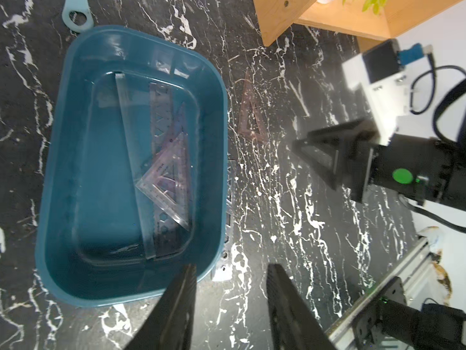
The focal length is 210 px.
How far do the fingertips need to slide left or right to match up with the reddish triangular ruler at (249,100)? Measure in meters. Roughly 0.029 meters right.
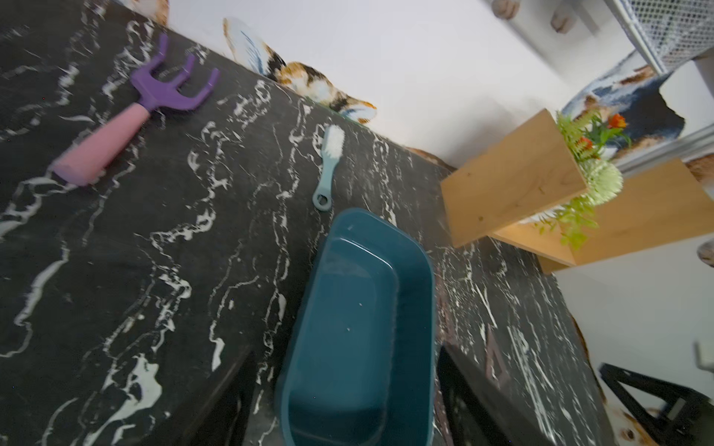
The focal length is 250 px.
How far do the fingertips need to slide left or right to match up with the shallow teal-blue plastic storage tub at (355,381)? Measure in meters. Roughly 0.009 meters right.
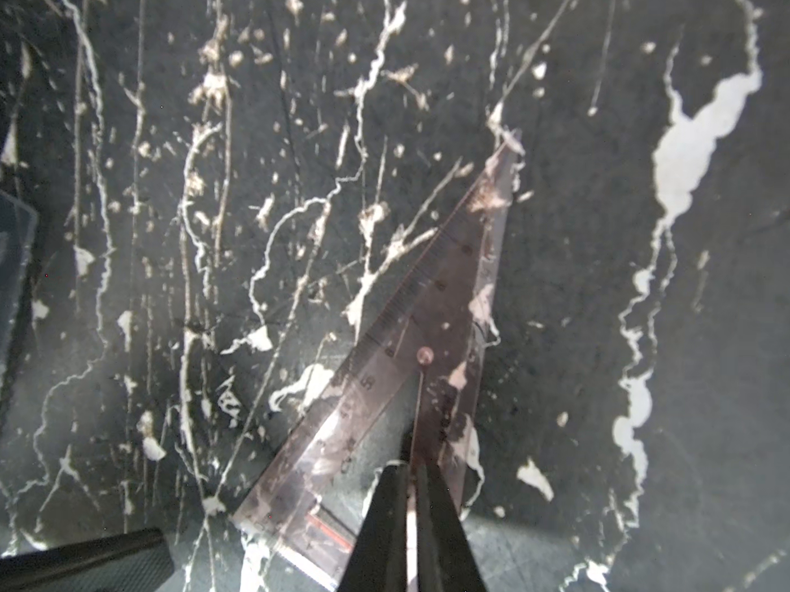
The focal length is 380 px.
How far do the fingertips need to slide left or right to match up with the thin ruler? Measure in meters. Roughly 0.003 meters left.
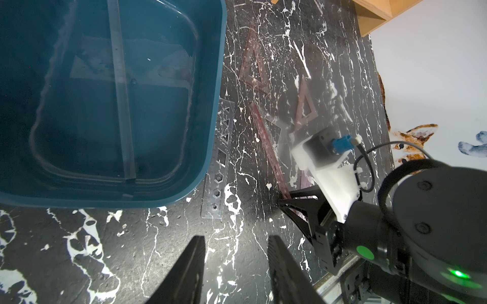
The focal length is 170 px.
How far do the fingertips need to slide left or right to match up with the shallow teal-blue plastic storage tub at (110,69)? Measure in meters. Roughly 0.141 meters left.
